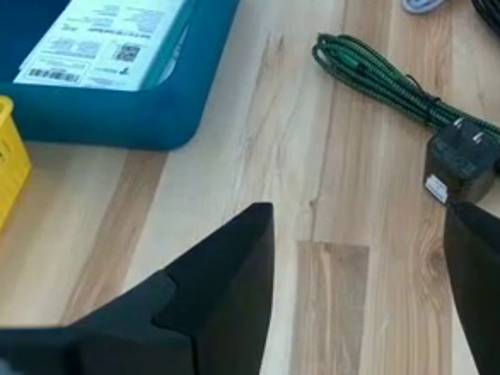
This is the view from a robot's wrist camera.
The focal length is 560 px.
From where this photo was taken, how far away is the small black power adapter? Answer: 0.286 metres.
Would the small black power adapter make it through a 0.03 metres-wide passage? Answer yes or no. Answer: No.
